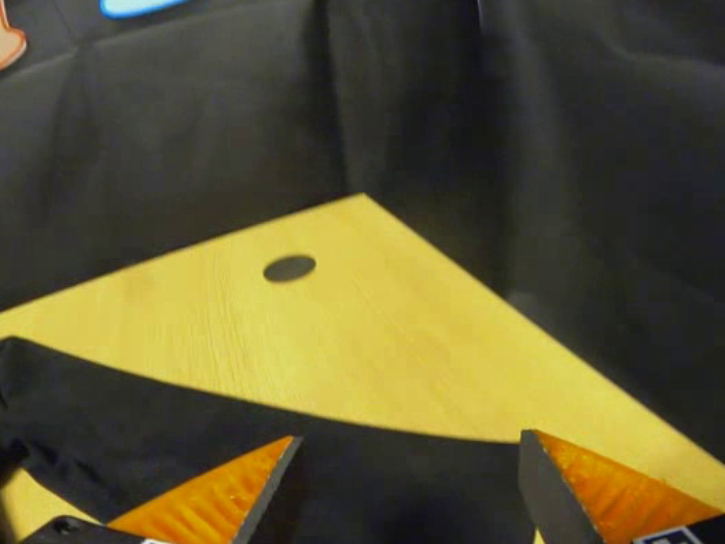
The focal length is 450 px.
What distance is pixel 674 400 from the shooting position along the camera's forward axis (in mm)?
624

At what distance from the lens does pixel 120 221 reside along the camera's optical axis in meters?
0.537

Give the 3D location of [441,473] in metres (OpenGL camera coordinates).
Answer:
(0.040, -0.117, -0.211)

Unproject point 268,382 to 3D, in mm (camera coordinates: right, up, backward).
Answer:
(-65, -85, -299)

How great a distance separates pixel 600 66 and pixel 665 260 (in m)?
0.340

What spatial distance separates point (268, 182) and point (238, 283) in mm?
218

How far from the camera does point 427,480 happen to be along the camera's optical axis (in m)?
0.207

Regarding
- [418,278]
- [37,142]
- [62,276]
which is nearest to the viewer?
[418,278]

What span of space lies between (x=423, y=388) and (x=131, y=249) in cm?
46.6

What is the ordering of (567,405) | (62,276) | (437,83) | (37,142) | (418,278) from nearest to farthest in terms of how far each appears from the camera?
1. (567,405)
2. (418,278)
3. (37,142)
4. (62,276)
5. (437,83)

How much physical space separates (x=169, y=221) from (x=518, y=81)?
58.7 cm

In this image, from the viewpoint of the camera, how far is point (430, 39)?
606mm

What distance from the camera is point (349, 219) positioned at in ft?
1.762

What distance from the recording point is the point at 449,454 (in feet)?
0.725

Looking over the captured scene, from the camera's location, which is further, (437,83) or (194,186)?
(437,83)

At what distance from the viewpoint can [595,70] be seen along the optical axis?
1.763ft

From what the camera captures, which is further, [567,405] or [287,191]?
[287,191]

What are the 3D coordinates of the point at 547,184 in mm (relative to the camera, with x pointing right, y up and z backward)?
(310, 172, -713)

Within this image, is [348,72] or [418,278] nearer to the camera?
[418,278]

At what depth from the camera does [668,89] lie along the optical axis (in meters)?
0.458

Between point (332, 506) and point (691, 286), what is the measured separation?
2.026ft

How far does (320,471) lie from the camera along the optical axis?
22.0 cm

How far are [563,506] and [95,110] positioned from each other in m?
0.617
